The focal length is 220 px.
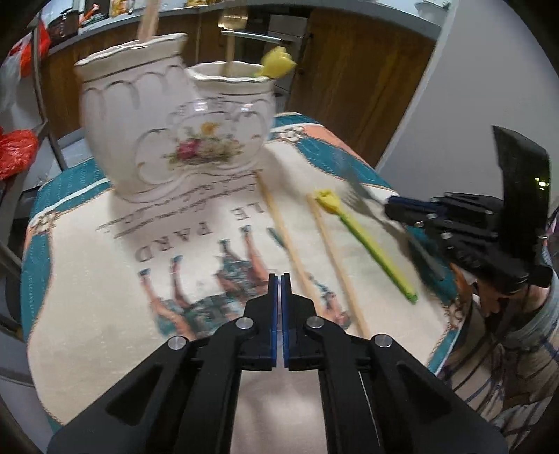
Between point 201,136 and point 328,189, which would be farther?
point 328,189

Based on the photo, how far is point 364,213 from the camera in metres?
0.206

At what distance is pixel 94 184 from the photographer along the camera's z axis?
15.9cm

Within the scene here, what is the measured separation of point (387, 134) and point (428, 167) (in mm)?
180

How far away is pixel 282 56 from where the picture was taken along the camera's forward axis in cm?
12.3

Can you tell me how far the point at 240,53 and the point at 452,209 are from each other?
3.325 feet

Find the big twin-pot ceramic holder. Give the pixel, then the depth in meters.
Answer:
(175, 129), 0.128 meters

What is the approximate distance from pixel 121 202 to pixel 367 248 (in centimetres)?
22.6

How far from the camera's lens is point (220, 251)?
0.499 feet

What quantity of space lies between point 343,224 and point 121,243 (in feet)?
0.630

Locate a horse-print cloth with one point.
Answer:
(115, 272)

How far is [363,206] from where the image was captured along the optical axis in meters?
0.212

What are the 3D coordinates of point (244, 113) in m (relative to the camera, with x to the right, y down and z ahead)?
(-0.025, -0.090, 0.148)

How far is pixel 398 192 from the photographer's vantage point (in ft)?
1.196

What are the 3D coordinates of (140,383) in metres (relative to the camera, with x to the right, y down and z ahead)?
(-0.043, 0.049, 0.044)

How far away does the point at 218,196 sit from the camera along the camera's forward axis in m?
0.183

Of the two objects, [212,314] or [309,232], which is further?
[309,232]

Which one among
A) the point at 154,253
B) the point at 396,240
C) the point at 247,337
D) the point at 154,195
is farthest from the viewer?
the point at 396,240

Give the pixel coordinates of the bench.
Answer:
(87, 314)

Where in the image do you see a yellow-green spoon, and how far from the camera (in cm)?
(370,240), 17.9 cm

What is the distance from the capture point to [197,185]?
0.609 ft
